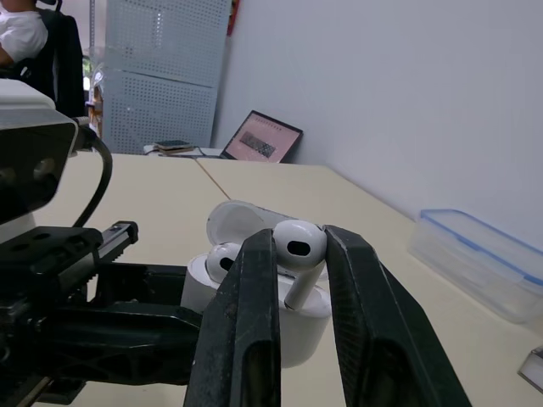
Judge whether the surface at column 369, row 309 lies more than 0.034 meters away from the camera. Yes
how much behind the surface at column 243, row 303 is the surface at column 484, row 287 0.428 meters
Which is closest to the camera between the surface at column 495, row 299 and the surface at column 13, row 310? The surface at column 13, row 310
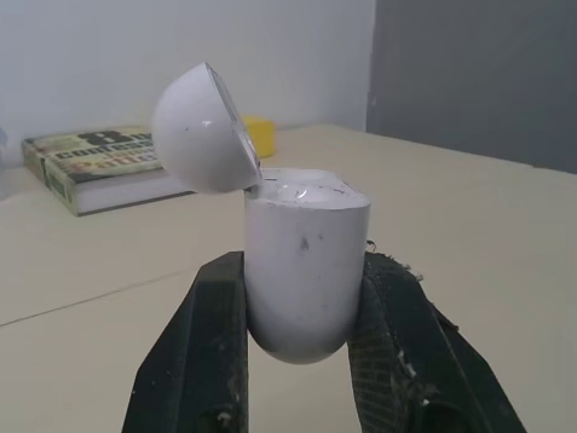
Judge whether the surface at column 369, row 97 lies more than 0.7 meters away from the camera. Yes
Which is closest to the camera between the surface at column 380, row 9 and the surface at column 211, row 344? The surface at column 211, row 344
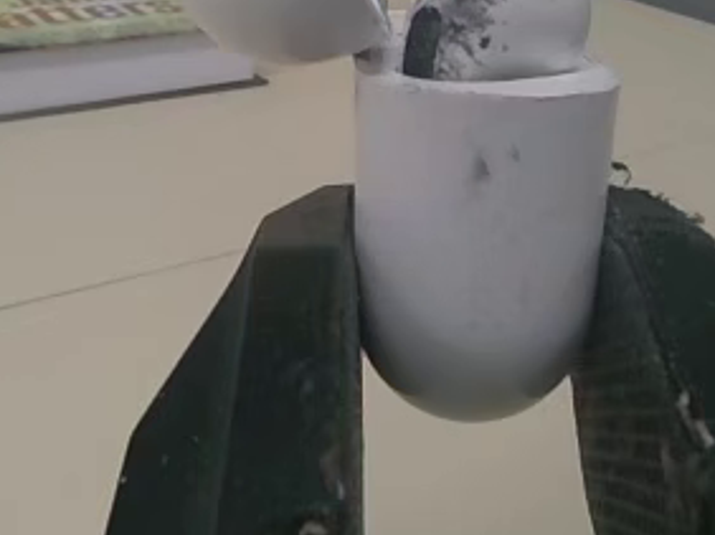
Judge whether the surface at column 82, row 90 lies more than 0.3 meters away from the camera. Yes
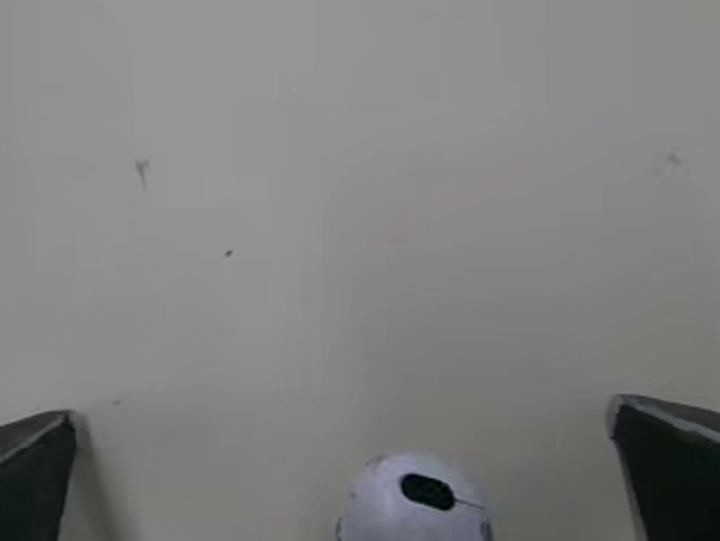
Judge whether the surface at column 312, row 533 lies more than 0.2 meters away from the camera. No
